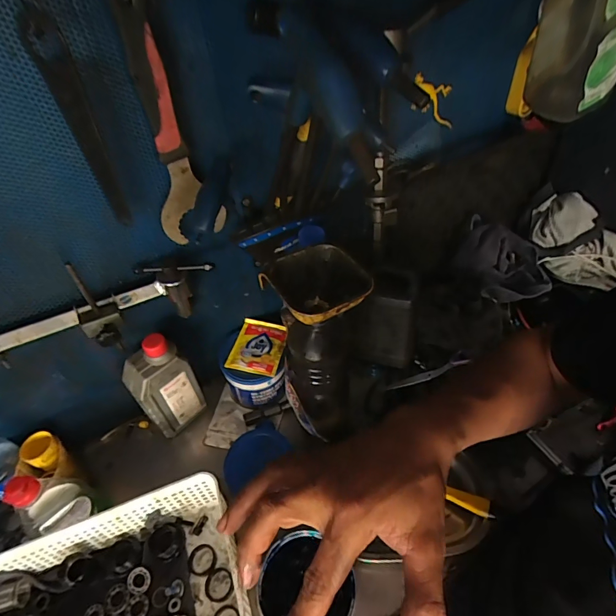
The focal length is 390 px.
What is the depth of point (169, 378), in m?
0.541
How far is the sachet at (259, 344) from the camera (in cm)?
61.1
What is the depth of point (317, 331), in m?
0.423
